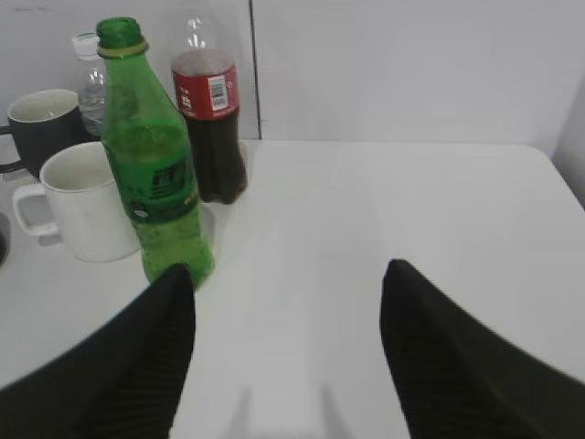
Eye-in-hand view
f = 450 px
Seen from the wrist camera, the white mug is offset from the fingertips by 17.9 centimeters left.
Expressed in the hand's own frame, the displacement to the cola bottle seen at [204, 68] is 7.2 centimeters left, 1.5 centimeters up and 32.6 centimeters forward.
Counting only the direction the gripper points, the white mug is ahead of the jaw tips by 26.7 centimeters.
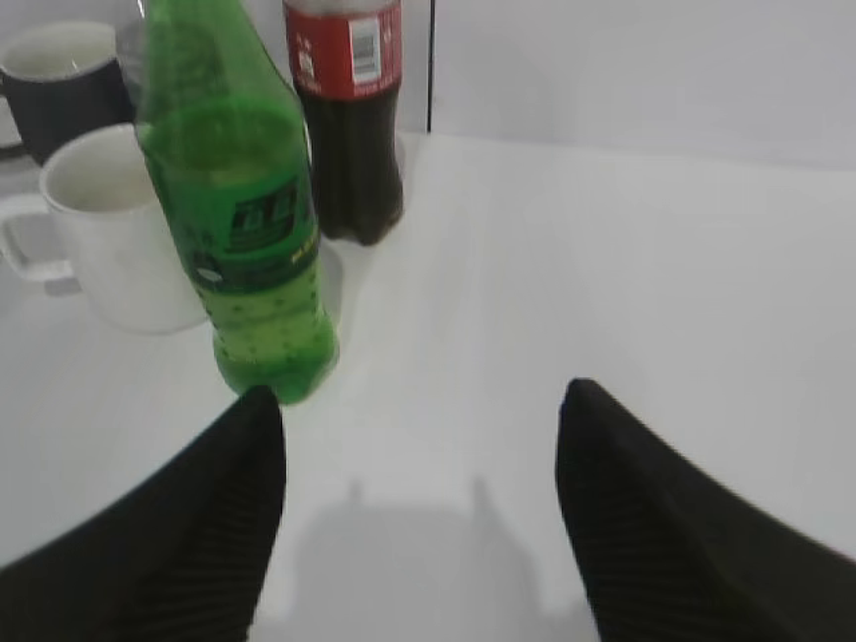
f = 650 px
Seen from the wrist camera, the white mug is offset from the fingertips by 17.5 centimeters left.
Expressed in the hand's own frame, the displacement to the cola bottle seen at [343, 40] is 3.5 centimeters left, 5.3 centimeters up and 25.1 centimeters forward.
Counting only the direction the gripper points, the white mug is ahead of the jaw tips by 26.0 centimeters.
